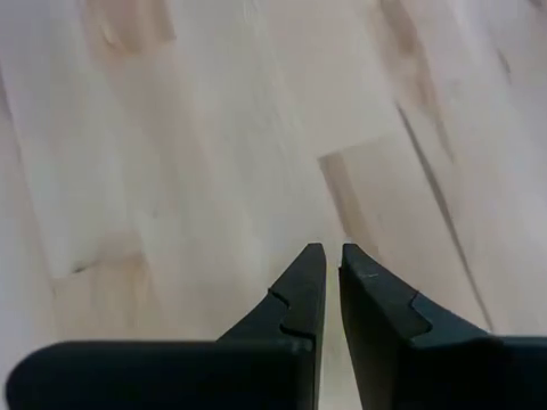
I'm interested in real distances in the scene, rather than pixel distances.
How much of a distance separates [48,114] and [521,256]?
228 mm

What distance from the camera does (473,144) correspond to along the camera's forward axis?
0.163m

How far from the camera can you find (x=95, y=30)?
7.49 inches

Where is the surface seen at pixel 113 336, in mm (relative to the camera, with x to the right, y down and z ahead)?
(-69, 57, 167)

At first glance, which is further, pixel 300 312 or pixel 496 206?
pixel 496 206

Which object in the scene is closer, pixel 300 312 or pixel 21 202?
pixel 300 312

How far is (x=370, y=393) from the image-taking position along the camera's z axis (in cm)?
7.7

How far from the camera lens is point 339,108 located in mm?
172

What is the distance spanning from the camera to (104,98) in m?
0.184

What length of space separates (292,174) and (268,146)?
0.017 meters

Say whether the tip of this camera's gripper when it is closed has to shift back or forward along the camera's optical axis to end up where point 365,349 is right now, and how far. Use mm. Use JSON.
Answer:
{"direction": "back", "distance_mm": 29}

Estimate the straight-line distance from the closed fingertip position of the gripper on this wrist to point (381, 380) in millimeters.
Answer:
41

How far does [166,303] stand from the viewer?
0.547 ft

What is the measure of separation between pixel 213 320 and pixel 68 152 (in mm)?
104

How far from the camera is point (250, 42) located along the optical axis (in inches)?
7.12

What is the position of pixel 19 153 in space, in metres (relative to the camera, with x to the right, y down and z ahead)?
(-0.119, -0.025, 0.184)

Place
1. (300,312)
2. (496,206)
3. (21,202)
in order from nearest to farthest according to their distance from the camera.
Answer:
(300,312) → (496,206) → (21,202)

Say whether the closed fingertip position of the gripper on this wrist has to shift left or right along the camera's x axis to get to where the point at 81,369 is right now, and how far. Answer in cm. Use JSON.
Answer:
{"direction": "left", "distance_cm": 3.7}

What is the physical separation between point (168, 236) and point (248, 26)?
108mm

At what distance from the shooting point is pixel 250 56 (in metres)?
0.180

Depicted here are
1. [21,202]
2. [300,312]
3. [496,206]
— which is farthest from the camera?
[21,202]

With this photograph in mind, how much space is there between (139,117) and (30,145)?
5.3 cm

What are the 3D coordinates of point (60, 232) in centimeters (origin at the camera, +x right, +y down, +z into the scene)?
(-9.6, 1.3, 17.6)

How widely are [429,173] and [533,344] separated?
0.140 meters

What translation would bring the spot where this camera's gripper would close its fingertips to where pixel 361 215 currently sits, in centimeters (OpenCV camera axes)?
(2.0, -1.4, 5.6)

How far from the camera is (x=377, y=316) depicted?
70 mm
